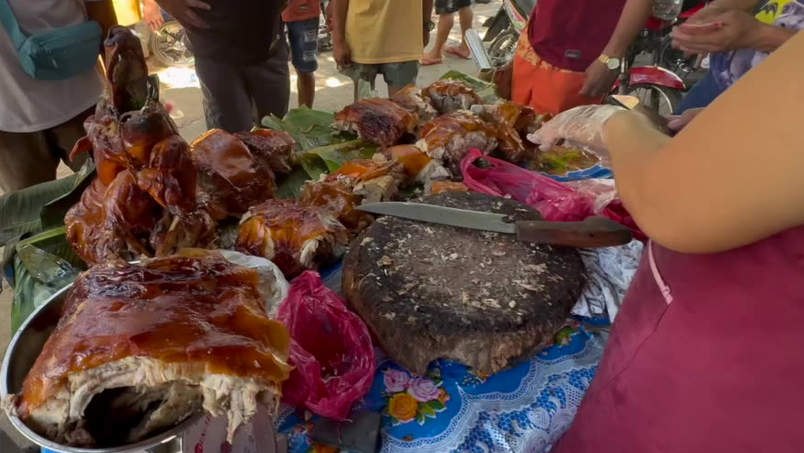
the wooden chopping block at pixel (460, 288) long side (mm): 309
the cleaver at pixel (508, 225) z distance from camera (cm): 88.2
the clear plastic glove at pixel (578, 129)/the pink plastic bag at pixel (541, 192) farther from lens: pink plastic bag
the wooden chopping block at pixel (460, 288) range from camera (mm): 812
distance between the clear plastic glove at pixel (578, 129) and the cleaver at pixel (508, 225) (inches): 6.8
